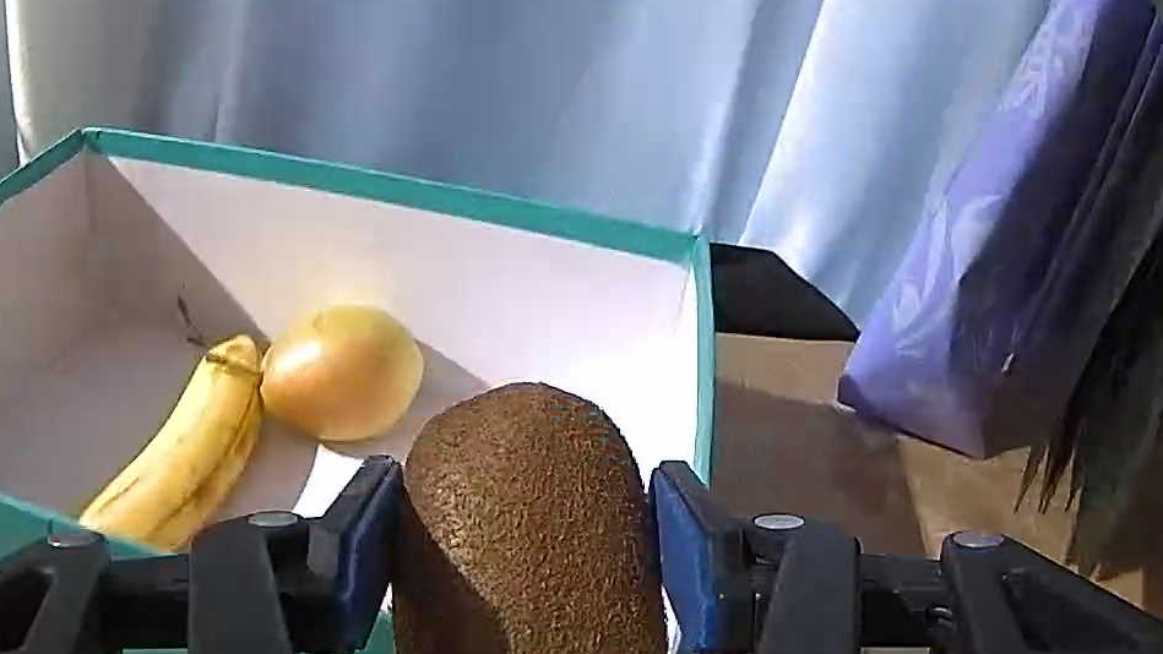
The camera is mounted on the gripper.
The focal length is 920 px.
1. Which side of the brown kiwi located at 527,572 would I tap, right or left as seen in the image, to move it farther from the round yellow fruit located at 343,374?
left
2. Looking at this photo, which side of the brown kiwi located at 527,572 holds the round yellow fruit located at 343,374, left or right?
left
